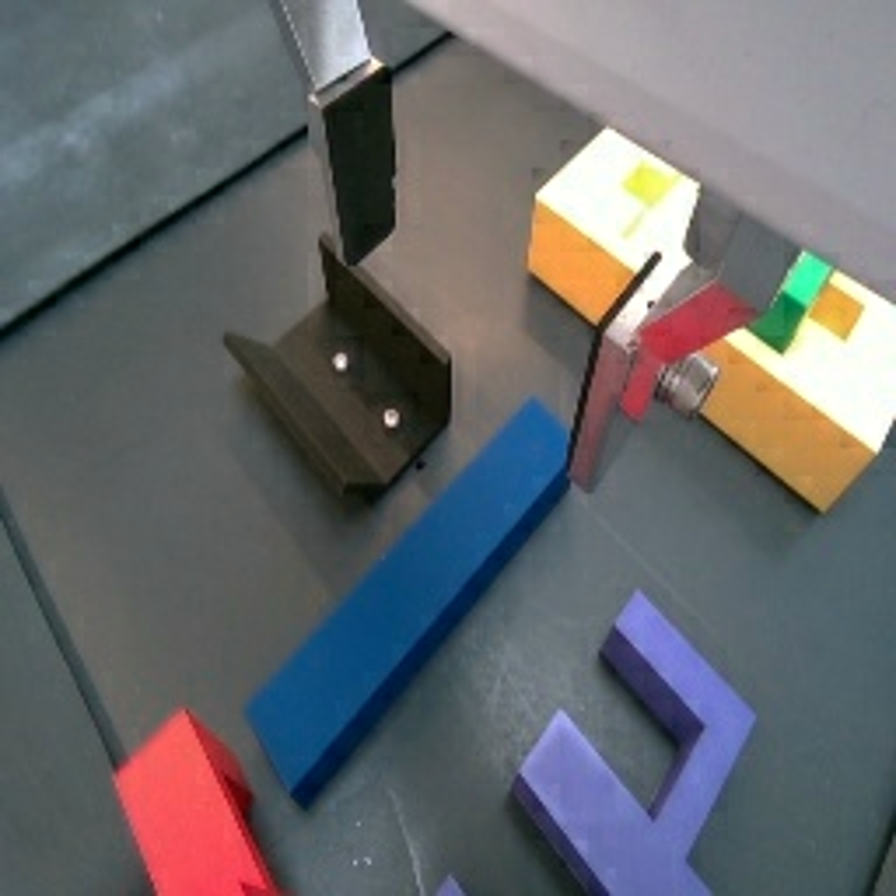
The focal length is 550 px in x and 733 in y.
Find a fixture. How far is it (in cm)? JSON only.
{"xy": [355, 390], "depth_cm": 36.4}
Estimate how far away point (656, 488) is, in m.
0.339
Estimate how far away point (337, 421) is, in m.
0.353
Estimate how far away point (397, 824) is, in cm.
26.0
